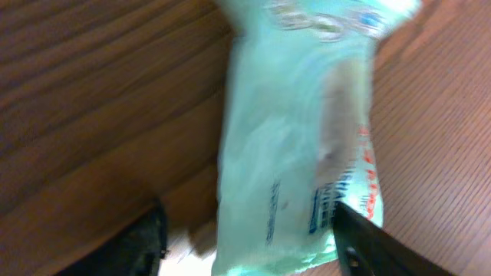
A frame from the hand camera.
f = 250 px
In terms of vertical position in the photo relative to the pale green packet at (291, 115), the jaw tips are further down.
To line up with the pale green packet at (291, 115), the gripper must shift right.
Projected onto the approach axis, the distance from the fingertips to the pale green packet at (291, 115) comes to 1.7 centimetres.
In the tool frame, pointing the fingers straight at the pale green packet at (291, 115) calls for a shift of 1.8 centimetres to the right and 4.0 centimetres up.
